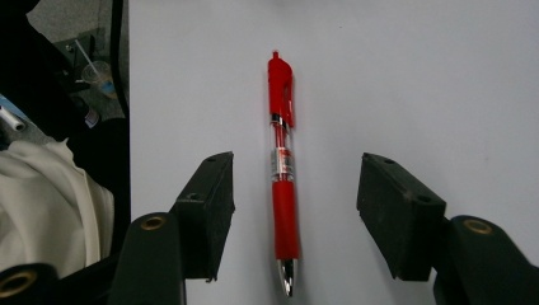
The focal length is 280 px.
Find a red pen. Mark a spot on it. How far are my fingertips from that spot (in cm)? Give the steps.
Where the fingertips would meet: pixel (290, 168), depth ≈ 11.2 cm
Red pen: pixel (280, 70), depth ≈ 18.0 cm
Ahead = object depth − fingertip depth = 18.0 − 11.2 = 6.8 cm
Right of the fingertips ≈ -0.2 cm
Down from the fingertips ≈ -6.0 cm
Total distance = √(ahead² + right² + down²) = √(6.8² + (-0.2)² + (-6.0)²) = 9.1 cm
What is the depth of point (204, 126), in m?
0.178
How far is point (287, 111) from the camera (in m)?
0.170
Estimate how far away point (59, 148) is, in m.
0.268
